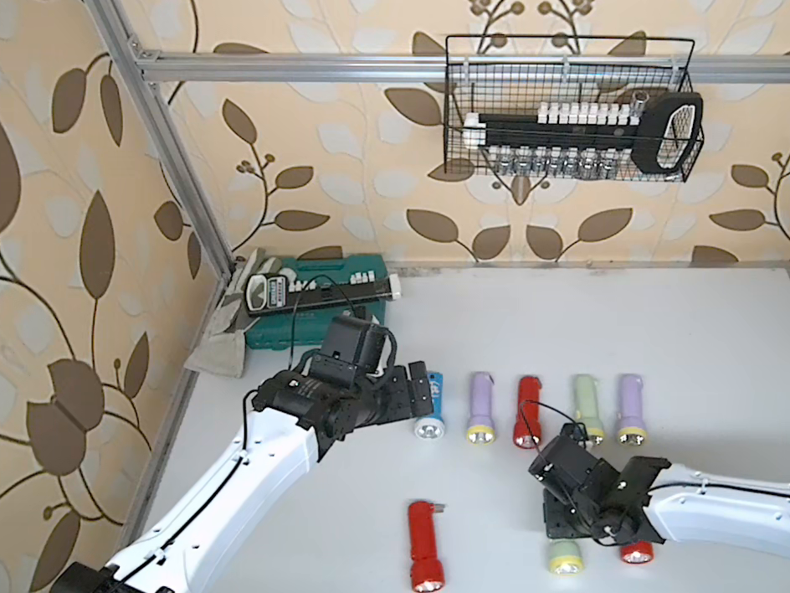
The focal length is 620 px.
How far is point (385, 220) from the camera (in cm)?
117.8
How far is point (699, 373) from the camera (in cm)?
105.8
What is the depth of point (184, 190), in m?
1.095
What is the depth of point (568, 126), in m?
0.838
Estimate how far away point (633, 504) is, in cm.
61.3
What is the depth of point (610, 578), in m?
0.864
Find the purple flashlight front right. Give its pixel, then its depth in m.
(631, 430), 0.961 m
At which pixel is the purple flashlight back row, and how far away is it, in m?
(481, 430), 0.968 m
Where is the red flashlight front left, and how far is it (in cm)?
(428, 573), 82.4 cm
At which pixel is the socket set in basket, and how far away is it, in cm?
(661, 132), 84.8 cm
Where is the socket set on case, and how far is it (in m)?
(261, 294), 1.096 m
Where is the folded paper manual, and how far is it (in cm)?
(223, 353), 109.3 cm
